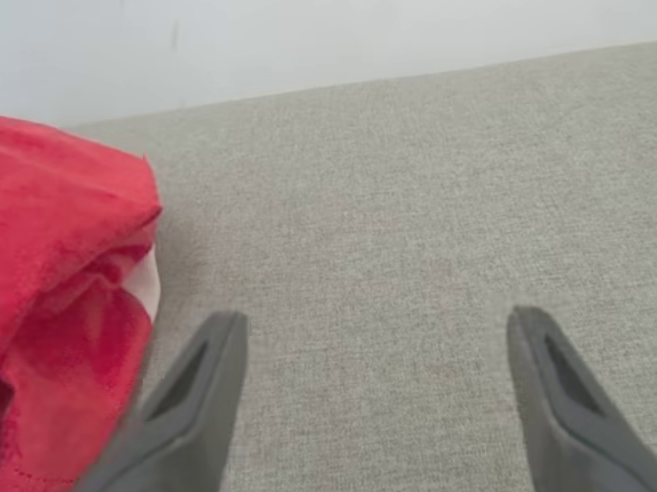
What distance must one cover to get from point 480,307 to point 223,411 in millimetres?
159

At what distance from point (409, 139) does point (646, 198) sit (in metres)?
0.126

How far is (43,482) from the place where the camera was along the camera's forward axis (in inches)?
7.65

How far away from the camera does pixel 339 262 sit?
272mm

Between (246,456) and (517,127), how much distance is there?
226mm

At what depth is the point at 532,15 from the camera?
1.846ft

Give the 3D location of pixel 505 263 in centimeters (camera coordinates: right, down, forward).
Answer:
(7.0, 0.7, 25.4)

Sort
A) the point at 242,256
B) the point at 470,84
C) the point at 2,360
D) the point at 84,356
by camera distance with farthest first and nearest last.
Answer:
the point at 470,84 > the point at 242,256 > the point at 84,356 > the point at 2,360

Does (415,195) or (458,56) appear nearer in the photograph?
(415,195)

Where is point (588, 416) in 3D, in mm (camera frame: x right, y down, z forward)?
(35, 23, 83)

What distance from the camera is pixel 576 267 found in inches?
9.69

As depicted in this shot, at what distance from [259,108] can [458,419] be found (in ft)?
0.909

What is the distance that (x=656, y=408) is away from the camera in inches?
7.50

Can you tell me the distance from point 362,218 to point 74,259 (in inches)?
5.02

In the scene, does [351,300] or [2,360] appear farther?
[351,300]

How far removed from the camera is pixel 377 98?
410 mm

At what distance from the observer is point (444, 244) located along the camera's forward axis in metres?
0.270

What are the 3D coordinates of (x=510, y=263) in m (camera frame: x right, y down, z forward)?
(0.073, 0.007, 0.254)

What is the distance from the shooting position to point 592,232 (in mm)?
260

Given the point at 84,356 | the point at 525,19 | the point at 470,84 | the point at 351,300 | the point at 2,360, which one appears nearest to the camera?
the point at 2,360

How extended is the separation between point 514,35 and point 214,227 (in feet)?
1.255

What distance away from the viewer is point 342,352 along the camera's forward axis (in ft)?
0.762

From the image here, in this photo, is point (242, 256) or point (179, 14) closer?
point (242, 256)
